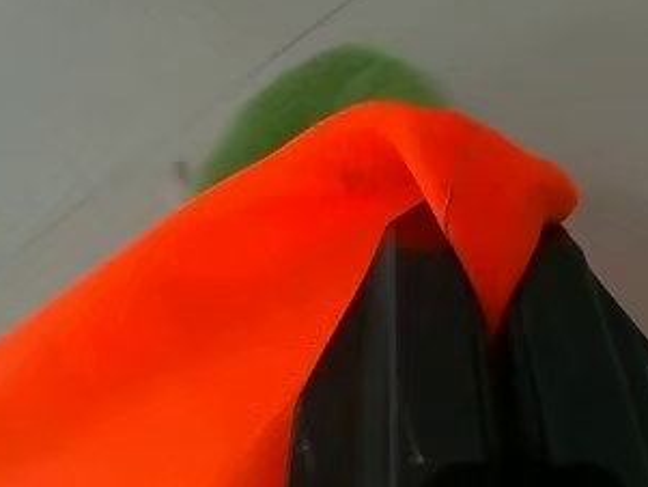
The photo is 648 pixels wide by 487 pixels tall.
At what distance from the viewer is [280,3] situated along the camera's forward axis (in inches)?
10.48

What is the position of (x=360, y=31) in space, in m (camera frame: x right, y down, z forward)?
(0.010, -0.060, 0.234)

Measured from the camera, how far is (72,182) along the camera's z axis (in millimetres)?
279

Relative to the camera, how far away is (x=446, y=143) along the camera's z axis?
0.282ft

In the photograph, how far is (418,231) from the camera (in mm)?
79

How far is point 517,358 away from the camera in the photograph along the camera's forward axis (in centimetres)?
6.9

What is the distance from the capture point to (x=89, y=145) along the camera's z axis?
0.937 ft

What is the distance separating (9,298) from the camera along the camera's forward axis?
0.866 feet

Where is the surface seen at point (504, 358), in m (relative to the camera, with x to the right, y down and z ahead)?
(0.015, 0.009, 0.071)

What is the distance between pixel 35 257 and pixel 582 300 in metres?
0.225

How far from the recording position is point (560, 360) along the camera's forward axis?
67mm

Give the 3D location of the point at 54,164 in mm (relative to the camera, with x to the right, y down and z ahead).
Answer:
(-90, -27, 291)

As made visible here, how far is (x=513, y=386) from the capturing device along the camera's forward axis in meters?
0.069
